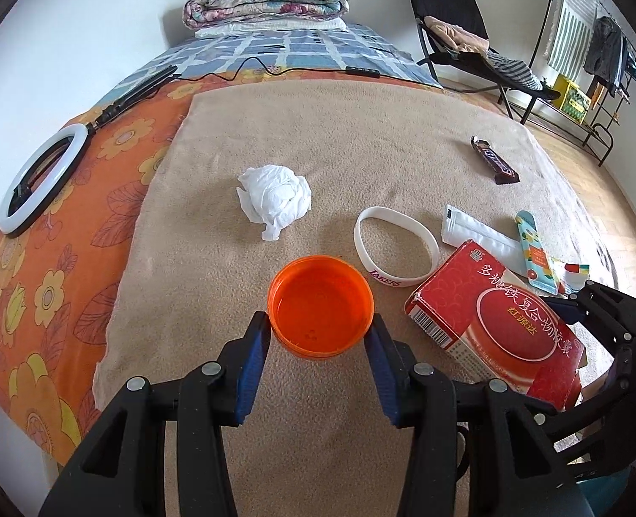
The range from the camera to the spot at pixel (220,70) is forty-five centimetres.
The range from the camera to the spot at pixel (206,360) is fourteen centimetres.
The range from the camera to the spot at pixel (214,330) is fifteen centimetres.
The range from the camera to the orange lid at (321,305) is eleven centimetres.
The range from the camera to the spot at pixel (420,84) is forty-two centimetres.
The range from the camera to the spot at pixel (225,139) is twenty-five centimetres.
